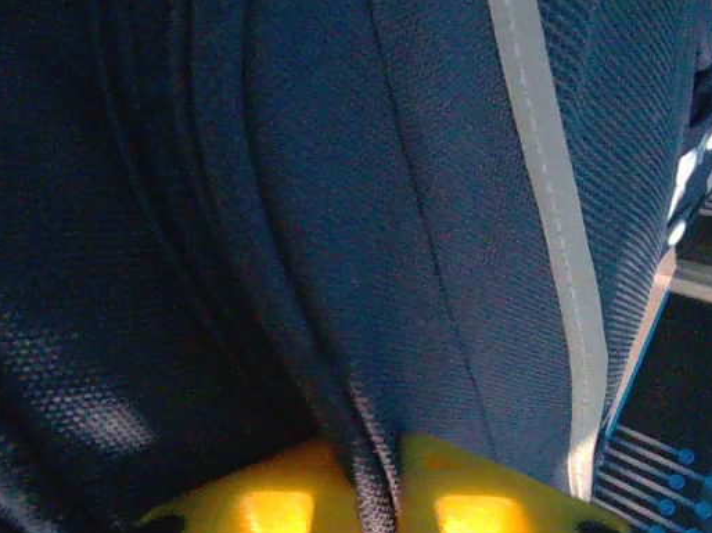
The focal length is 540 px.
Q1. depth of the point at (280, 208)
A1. The camera is 7.6 cm from the point at (280, 208).

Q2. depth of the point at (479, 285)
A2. The camera is 10.7 cm from the point at (479, 285).

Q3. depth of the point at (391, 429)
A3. The camera is 8.9 cm from the point at (391, 429).

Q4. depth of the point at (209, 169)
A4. The camera is 7.4 cm from the point at (209, 169).

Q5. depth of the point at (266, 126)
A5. The camera is 7.5 cm from the point at (266, 126).

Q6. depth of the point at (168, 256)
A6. The camera is 7.9 cm from the point at (168, 256).

